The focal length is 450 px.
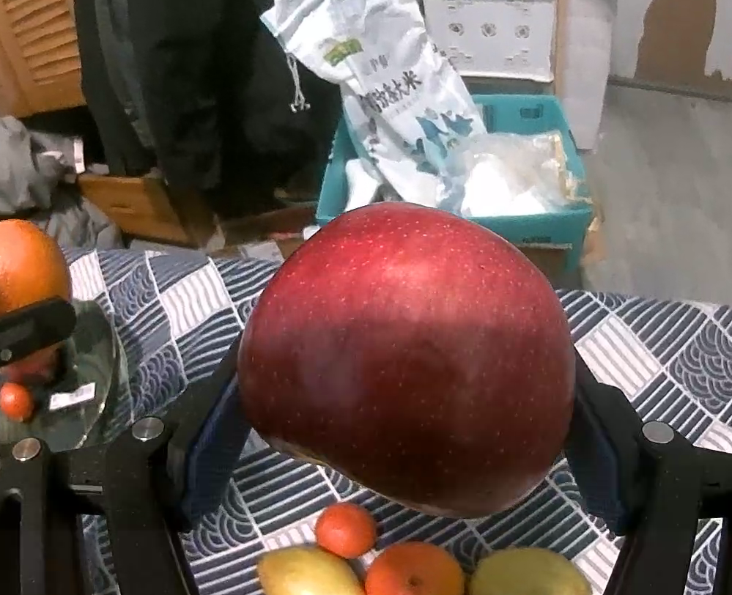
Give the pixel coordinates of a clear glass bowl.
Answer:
(91, 395)

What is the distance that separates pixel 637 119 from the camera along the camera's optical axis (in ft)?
3.833

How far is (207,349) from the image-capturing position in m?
0.421

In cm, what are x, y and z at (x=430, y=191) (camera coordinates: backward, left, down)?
(-57.8, -8.4, -13.8)

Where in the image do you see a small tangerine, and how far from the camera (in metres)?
[345, 528], 0.294 metres

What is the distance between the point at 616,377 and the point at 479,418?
1.120 feet

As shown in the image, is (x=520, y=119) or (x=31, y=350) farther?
(x=520, y=119)

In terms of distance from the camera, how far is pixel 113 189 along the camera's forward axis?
95.7 cm

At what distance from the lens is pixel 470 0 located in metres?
0.562

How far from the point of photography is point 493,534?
1.011 feet

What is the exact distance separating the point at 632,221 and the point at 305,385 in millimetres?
1076

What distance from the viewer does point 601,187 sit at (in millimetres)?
1013

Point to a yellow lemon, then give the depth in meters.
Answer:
[530, 588], 0.230 meters

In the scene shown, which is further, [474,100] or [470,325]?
[474,100]

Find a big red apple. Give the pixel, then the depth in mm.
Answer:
[406, 358], 80 mm

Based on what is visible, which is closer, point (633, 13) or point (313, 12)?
point (313, 12)

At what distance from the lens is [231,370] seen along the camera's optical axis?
0.331ft

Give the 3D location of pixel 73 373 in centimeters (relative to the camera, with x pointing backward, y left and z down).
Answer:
(-45.1, 34.5, 10.3)

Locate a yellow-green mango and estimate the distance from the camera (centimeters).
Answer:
(312,588), 25.0 centimeters

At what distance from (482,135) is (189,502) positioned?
53.0 centimetres

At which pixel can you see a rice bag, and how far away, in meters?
(390, 94), 0.540 meters

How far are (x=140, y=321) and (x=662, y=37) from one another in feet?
5.454

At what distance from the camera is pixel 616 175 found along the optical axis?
1.030 metres
